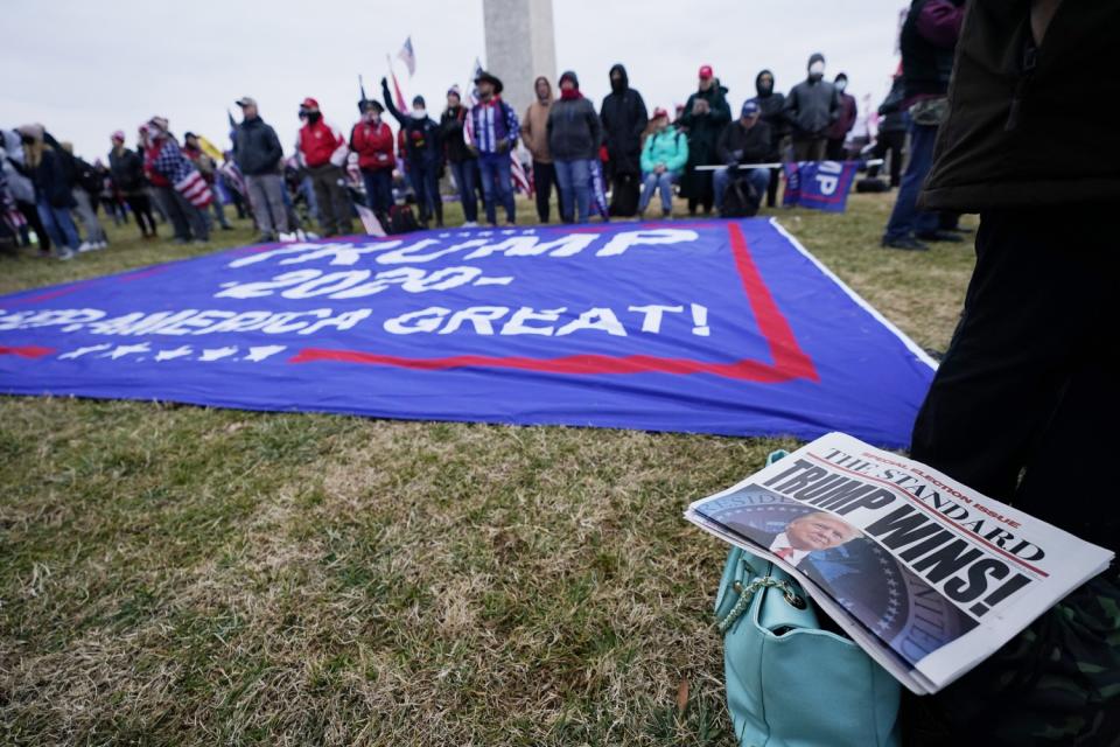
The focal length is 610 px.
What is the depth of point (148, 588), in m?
2.334
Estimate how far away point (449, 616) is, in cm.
220.4
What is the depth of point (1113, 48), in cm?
173.2
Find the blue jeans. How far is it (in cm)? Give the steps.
Position in the image: (911, 188)
Edges: (904, 237), (925, 125)
Size in pixels = √((925 - 904)² + (237 - 125)²) = 114 px
Physical size ≈ 93.1 cm
Distance from the camera = focal length × physical size / size in pixels = 610 × 93.1 / 114 = 498.2 cm
